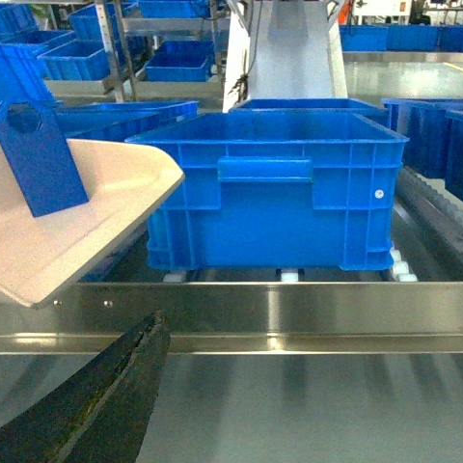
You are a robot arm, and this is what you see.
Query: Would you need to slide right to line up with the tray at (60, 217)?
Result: no
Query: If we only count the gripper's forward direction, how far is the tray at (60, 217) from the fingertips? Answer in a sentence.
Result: The forward offset of the tray at (60, 217) from the gripper's fingertips along the gripper's axis is 8.6 inches.
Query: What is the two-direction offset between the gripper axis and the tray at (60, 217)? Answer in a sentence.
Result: In the gripper's own frame, pointing the fingers straight at the tray at (60, 217) calls for a shift of 8.3 inches to the left and 3.2 inches down.
